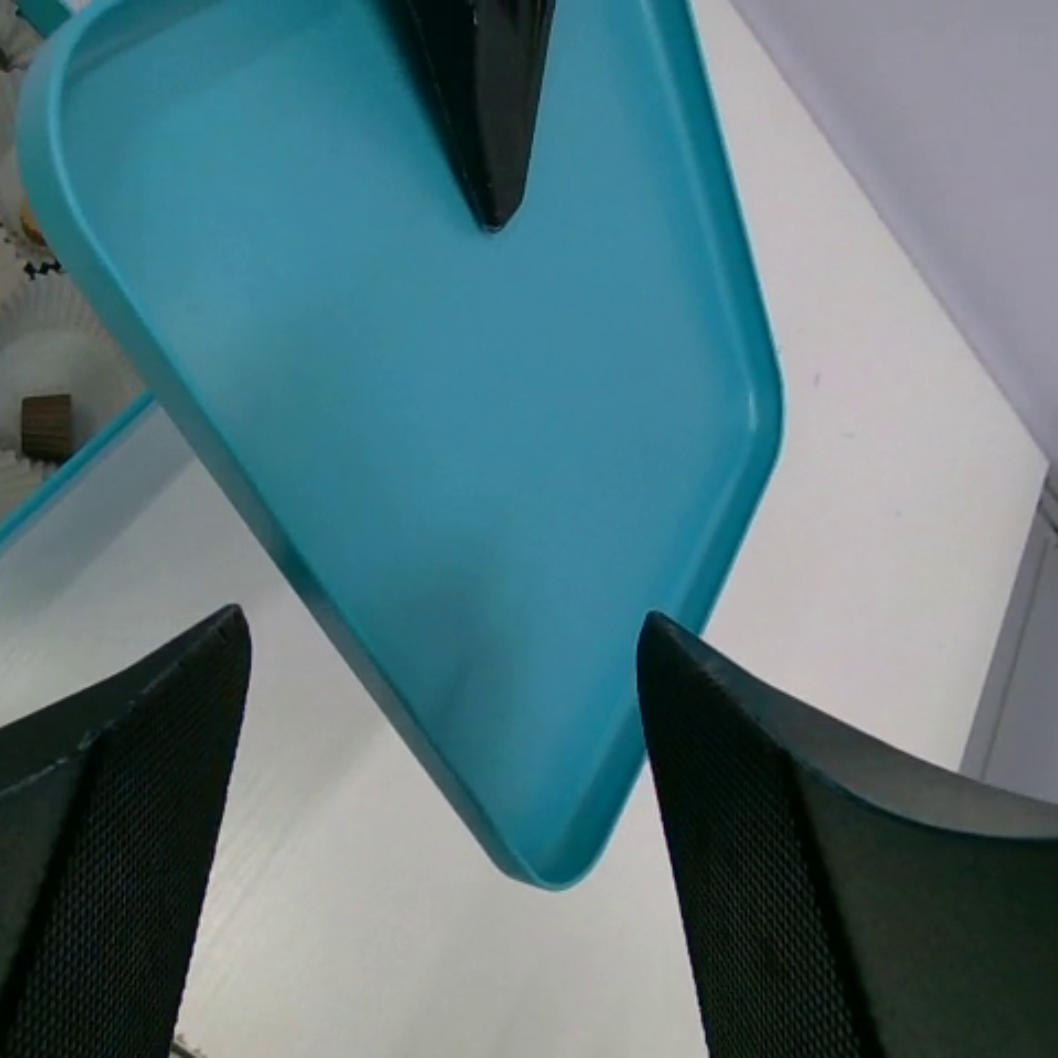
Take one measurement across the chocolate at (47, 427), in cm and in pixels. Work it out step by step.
Real size ~ 2.5 cm
Endpoints: (47, 395), (47, 461)
Apparent size = 461 - 395 = 66 px
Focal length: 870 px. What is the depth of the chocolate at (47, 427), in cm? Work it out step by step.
Depth = focal length * real size / apparent size = 870 * 2.5 / 66 = 33.0 cm
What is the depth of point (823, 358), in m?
0.587
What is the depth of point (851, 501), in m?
0.575
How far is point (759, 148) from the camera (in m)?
0.592
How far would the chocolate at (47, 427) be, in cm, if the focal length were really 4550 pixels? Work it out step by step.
Depth = focal length * real size / apparent size = 4550 * 2.5 / 66 = 172.3 cm
